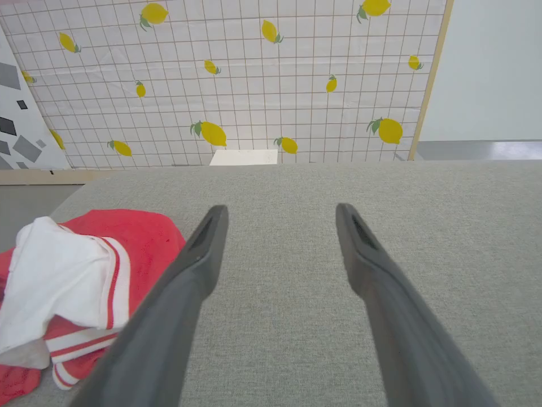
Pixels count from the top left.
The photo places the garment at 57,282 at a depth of 181 mm.
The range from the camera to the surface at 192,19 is 720 mm.
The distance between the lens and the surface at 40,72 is 811 mm.
